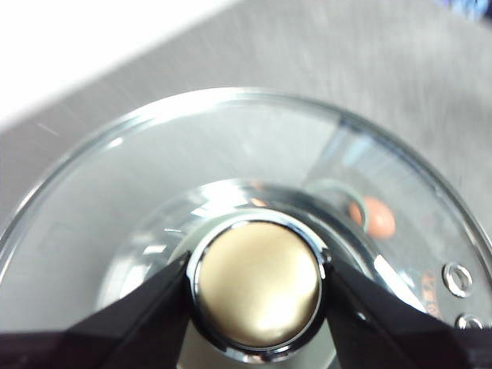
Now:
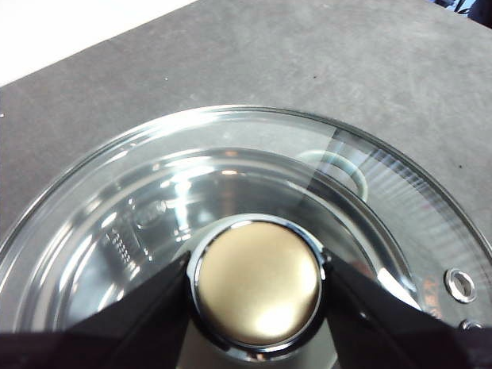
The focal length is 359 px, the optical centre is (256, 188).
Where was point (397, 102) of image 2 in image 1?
[406, 116]
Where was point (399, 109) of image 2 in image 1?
[408, 123]
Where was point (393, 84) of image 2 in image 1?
[404, 97]
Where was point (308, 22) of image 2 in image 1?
[324, 30]
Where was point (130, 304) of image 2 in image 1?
on the gripper
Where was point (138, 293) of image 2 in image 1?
on the gripper
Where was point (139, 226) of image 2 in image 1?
hidden
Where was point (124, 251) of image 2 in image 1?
hidden
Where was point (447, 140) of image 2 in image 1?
[451, 155]
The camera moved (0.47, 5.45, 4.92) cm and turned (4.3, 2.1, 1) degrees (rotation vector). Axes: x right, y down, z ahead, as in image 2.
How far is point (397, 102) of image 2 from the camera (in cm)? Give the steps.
Same point in image 1: (406, 116)
Lens distortion: small
Without the rotation = (406, 116) rotated by (-4.3, -2.1, -1) degrees = (388, 142)
Shift in y = 142 - 102 = 40 px
Pixels from centre = 142 - 188 = -46 px
Depth = (focal length * move down - pixels from centre * move ahead) / shift = (359 * 5.45 - (-46) * 4.92) / 40 = (1956.55 - (-226.32)) / 40 = 2182.87 / 40 = 54.6 cm
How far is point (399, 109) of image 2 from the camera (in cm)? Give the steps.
Same point in image 1: (408, 123)
Lens distortion: small
Without the rotation = (408, 123) rotated by (-4.3, -2.1, -1) degrees = (390, 149)
Shift in y = 149 - 109 = 40 px
Pixels from centre = 149 - 188 = -39 px
Depth = (focal length * move down - pixels from centre * move ahead) / shift = (359 * 5.45 - (-39) * 4.92) / 40 = (1956.55 - (-191.88)) / 40 = 2148.43 / 40 = 53.7 cm
